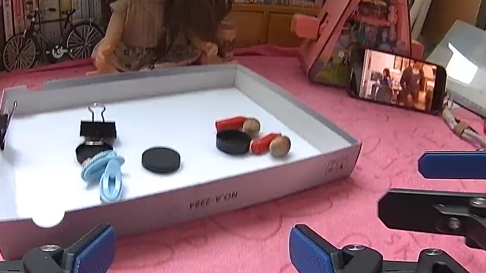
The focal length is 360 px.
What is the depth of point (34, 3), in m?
0.497
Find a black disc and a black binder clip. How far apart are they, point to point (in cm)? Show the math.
Black disc: pixel (160, 159), depth ≈ 30.0 cm
Black binder clip: pixel (97, 129), depth ≈ 32.0 cm
Difference across the image ≈ 6.7 cm
Depth difference = 32.0 - 30.0 = 2.0 cm
Distance = √(difference across the image² + depth difference²) = √(6.7² + 2.0²) = 7.0 cm
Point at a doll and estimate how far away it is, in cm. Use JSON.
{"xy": [160, 0], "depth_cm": 47.4}
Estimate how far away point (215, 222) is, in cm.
25.1
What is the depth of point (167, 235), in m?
0.236
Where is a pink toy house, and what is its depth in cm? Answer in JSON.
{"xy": [365, 9], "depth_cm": 48.1}
